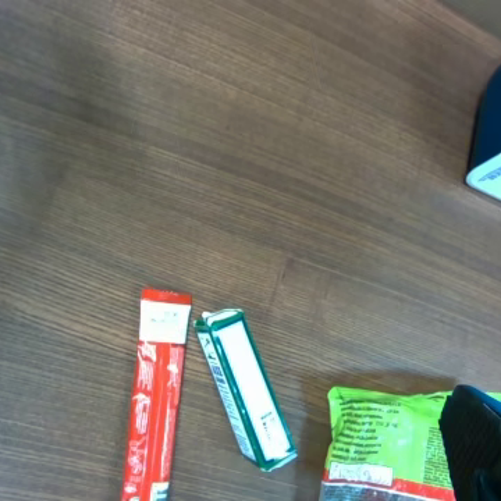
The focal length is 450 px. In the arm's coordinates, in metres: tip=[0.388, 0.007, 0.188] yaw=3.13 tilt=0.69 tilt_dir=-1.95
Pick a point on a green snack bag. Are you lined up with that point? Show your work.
Green snack bag: pixel (384, 461)
Spot straight below the gripper: (127, 358)
Gap right in the image ≈ 0.173 m
Gap up in the image ≈ -0.068 m
Image right, in the arm's axes = (cos(yaw), sin(yaw)) = (cos(3.13), sin(3.13)) = (-1.000, 0.012)
Image up, in the arm's axes = (-sin(yaw), cos(yaw)) = (-0.012, -1.000)
Move = gap right * image right + gap up * image up = 0.173 * (-1.000, 0.012) + (-0.068) * (-0.012, -1.000) = (-0.172, 0.070) m
New position = tip + move = (0.388, 0.007) + (-0.172, 0.070) = (0.216, 0.077) m
Distance to move = sqrt((-0.172)^2 + 0.070^2) = 0.186 m
Lined up (within 0.02 m)? 0.186 >= 0.02, so no
